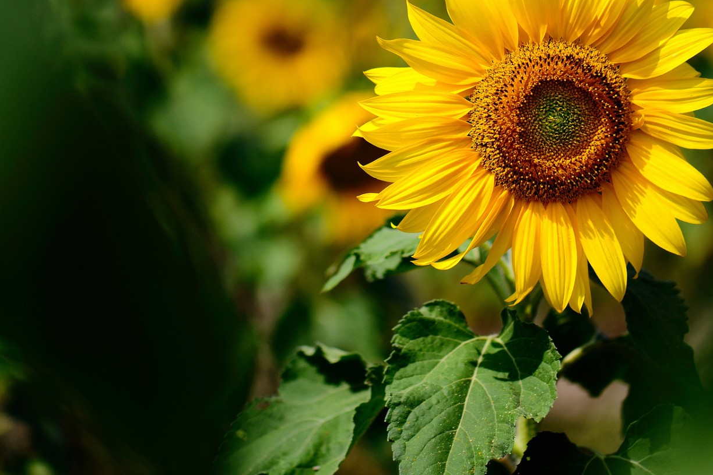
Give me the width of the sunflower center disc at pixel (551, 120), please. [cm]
~6.8cm
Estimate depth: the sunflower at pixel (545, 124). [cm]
~45.3cm
